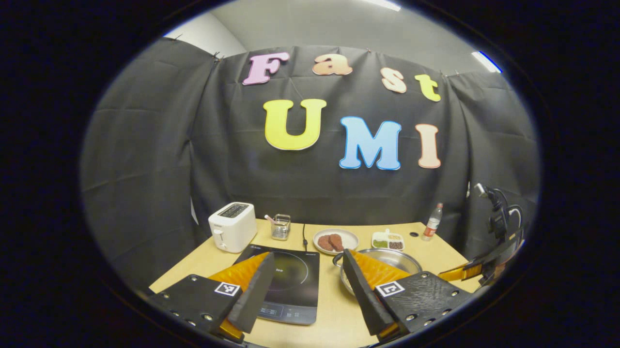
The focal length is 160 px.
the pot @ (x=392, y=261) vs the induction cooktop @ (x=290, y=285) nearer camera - the induction cooktop
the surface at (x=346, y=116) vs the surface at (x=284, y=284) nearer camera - the surface at (x=284, y=284)
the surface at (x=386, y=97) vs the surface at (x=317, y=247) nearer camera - the surface at (x=317, y=247)
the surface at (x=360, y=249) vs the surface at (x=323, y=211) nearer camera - the surface at (x=360, y=249)
